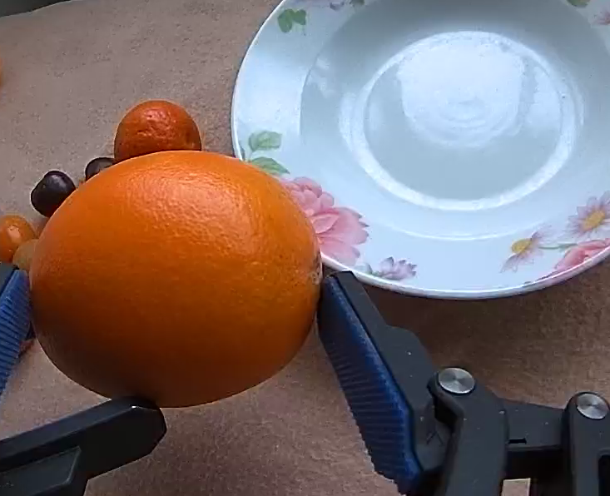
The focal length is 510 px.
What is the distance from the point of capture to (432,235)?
0.168 m

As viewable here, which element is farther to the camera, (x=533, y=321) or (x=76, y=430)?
(x=533, y=321)

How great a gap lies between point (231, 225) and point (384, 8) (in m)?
0.163

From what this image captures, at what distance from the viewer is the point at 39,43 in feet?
1.098

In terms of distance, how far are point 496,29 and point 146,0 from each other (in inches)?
9.23

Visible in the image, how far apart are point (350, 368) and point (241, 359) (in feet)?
0.074

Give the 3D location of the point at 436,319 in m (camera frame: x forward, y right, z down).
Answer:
(0.170, 0.045, 0.025)

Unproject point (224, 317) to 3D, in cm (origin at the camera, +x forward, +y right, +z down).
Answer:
(10.1, -1.6, 1.4)

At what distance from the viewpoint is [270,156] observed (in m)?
0.188

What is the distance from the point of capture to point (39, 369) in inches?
7.92

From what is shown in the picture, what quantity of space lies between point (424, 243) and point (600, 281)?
0.067 metres

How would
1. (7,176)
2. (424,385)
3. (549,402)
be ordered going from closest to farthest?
(424,385)
(549,402)
(7,176)

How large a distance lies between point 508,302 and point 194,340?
111 millimetres

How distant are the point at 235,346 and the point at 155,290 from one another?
20mm

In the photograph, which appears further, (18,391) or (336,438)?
(18,391)

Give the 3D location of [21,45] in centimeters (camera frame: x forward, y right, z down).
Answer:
(34.6, -22.8, -16.2)

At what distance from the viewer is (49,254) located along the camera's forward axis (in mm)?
101

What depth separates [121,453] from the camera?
4.20 inches

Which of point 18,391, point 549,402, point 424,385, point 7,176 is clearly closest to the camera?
point 424,385

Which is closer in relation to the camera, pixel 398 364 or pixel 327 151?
pixel 398 364

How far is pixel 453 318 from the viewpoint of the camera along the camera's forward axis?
0.168 m

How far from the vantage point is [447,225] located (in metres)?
0.173

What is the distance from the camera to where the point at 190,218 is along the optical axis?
10.1 centimetres
